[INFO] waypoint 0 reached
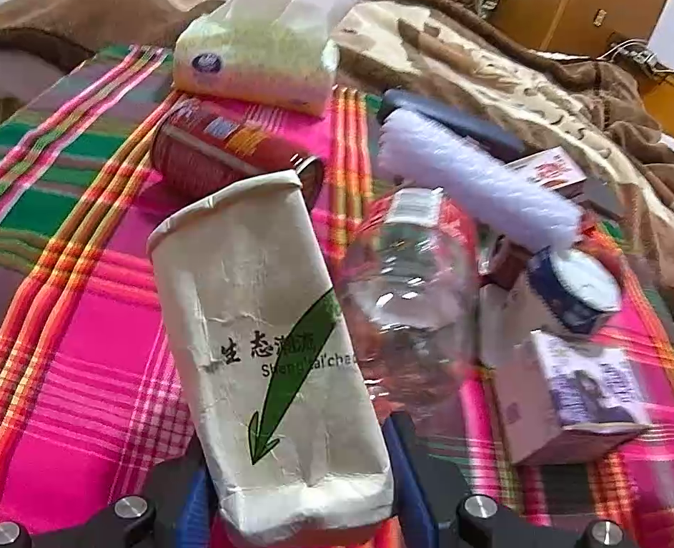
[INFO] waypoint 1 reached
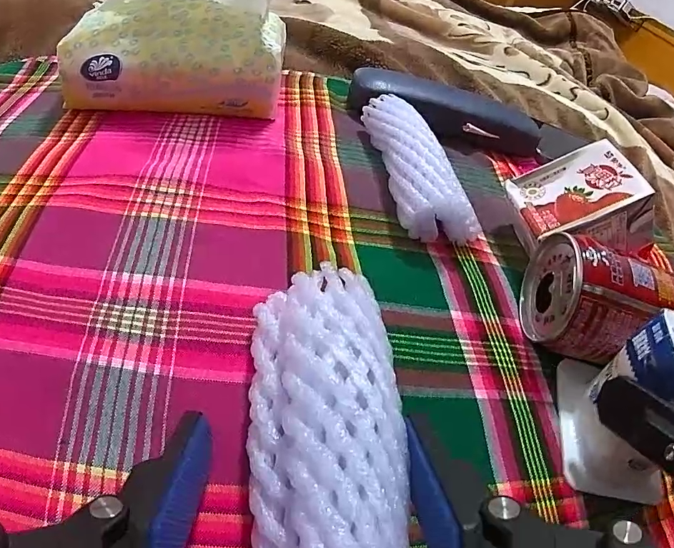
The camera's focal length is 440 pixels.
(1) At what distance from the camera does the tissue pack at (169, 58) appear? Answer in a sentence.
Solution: Looking through the camera, the tissue pack at (169, 58) is about 21.3 centimetres away.
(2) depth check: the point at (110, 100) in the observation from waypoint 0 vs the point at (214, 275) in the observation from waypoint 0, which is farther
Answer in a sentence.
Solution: Of the point at (110, 100) in the observation from waypoint 0 and the point at (214, 275) in the observation from waypoint 0, the one farther from the camera is the point at (110, 100) in the observation from waypoint 0.
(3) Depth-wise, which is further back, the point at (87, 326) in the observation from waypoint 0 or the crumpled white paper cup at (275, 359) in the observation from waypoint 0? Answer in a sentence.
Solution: Ranking the point at (87, 326) in the observation from waypoint 0 and the crumpled white paper cup at (275, 359) in the observation from waypoint 0 by depth, the farther comes out as the point at (87, 326) in the observation from waypoint 0.
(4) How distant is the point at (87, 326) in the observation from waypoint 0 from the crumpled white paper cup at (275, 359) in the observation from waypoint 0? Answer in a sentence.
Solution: The distance from the crumpled white paper cup at (275, 359) in the observation from waypoint 0 to the point at (87, 326) in the observation from waypoint 0 is 11.1 centimetres.
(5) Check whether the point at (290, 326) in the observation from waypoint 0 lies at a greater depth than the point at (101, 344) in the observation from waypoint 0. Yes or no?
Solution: no
